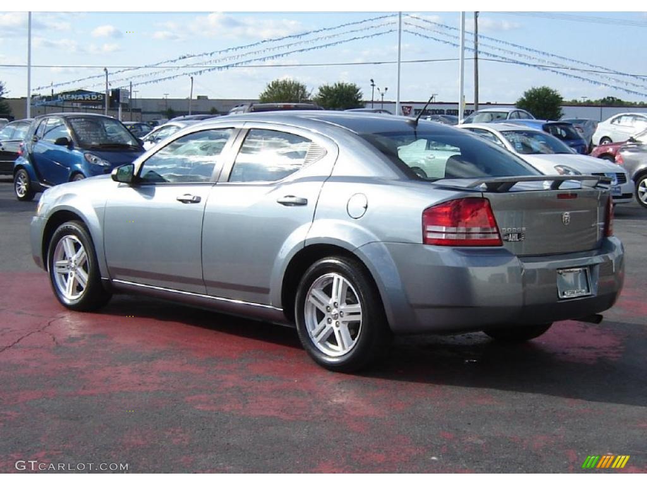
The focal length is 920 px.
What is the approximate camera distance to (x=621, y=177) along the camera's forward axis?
16.4m

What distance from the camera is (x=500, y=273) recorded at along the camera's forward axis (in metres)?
5.06

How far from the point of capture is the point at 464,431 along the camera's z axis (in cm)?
452

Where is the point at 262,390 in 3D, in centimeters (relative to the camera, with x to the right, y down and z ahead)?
(-35, 84, 522)

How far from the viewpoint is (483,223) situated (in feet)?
16.8

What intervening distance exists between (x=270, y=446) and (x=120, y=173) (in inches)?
129

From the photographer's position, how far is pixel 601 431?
14.8 ft

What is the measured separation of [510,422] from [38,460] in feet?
7.52

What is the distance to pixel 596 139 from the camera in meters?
30.4

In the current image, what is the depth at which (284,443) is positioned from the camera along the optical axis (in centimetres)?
430

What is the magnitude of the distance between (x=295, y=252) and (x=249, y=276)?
457 millimetres

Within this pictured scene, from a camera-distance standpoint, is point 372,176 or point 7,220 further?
point 7,220

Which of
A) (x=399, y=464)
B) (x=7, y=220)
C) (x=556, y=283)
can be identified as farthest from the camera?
(x=7, y=220)

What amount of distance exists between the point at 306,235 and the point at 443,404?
1.35m

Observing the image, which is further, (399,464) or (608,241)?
(608,241)

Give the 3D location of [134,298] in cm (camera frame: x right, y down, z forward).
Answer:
(-166, 49, 808)

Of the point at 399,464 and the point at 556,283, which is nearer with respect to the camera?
the point at 399,464

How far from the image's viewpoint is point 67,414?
4730mm

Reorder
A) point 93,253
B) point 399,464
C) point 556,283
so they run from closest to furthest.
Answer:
point 399,464 < point 556,283 < point 93,253

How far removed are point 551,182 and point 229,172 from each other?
216cm

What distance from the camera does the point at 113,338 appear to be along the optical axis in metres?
6.49

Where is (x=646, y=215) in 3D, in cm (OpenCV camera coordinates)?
(588, -49, 1667)

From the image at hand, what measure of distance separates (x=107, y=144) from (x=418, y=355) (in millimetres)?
11552
